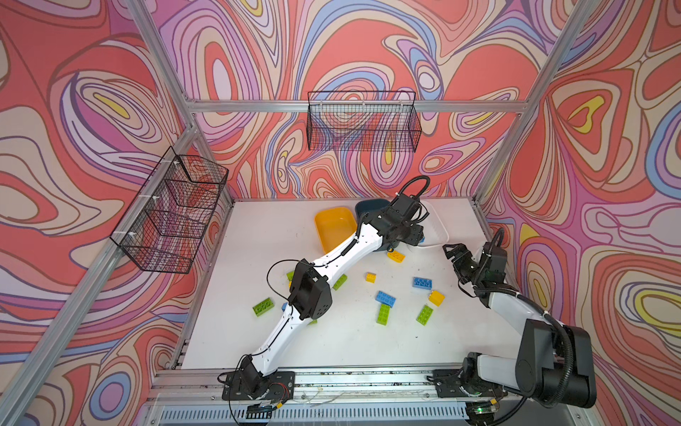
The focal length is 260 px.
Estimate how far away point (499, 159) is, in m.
1.104
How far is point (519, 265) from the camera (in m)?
1.000
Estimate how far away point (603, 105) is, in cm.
67.4
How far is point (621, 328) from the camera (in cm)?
62.6
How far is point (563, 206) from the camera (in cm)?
79.5
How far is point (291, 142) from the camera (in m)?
1.067
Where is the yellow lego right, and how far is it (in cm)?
(436, 297), 90.9 cm
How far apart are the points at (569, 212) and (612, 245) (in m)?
0.152
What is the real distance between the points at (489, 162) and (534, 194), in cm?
28.4
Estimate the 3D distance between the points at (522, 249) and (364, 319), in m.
0.653
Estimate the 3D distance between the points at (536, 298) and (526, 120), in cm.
64.6
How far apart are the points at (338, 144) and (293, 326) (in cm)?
74.6
